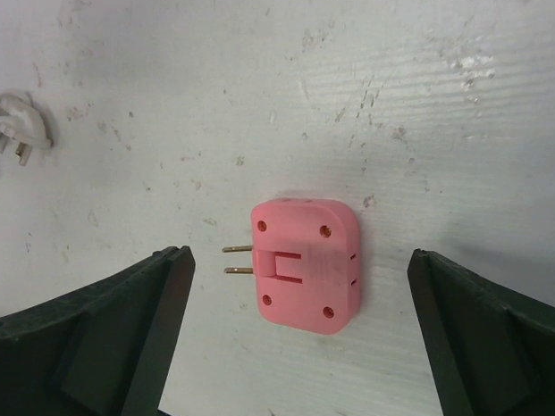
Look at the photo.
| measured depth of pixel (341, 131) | 18.2 cm. |
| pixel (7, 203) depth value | 38.0 cm. |
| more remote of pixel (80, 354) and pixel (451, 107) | Pixel (451, 107). |
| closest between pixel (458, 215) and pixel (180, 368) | Pixel (458, 215). |
